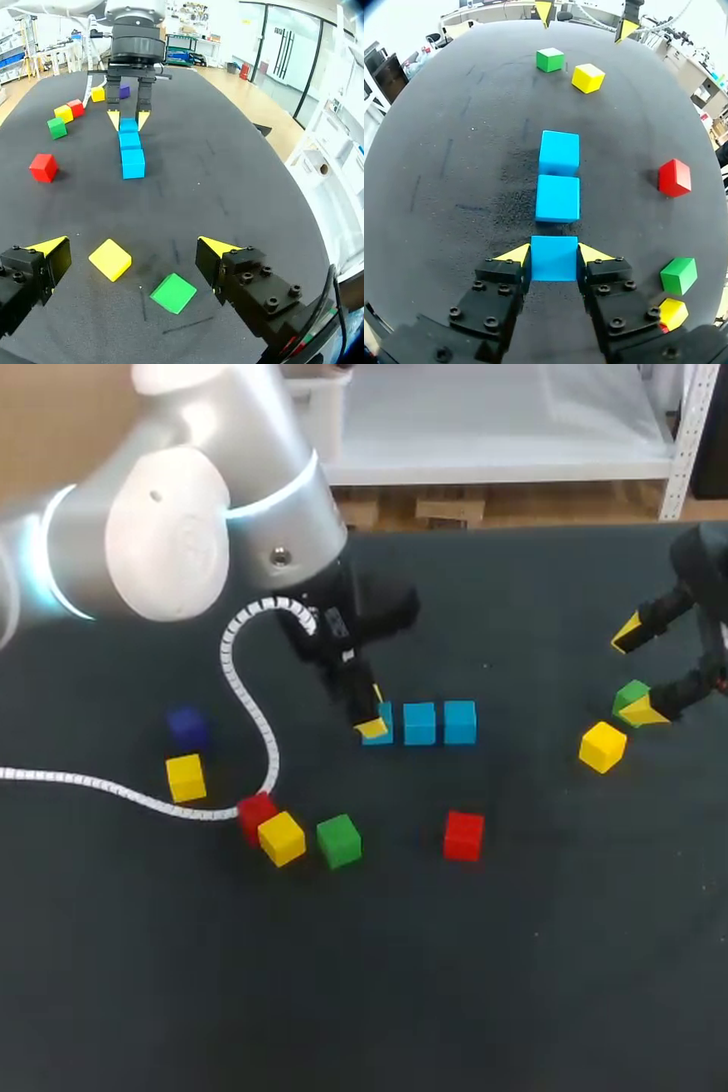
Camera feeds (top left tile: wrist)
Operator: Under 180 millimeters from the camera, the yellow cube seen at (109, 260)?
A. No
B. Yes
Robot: B.
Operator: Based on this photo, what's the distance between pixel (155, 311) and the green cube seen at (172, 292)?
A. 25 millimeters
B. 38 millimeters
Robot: B.
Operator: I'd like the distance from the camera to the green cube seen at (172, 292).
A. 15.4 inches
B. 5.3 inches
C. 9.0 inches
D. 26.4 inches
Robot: B.
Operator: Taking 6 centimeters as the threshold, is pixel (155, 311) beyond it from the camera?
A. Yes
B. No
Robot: A.
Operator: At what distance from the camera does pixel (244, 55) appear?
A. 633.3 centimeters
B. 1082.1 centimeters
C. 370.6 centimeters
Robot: C.
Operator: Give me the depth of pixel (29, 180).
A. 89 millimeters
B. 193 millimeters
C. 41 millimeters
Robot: B.
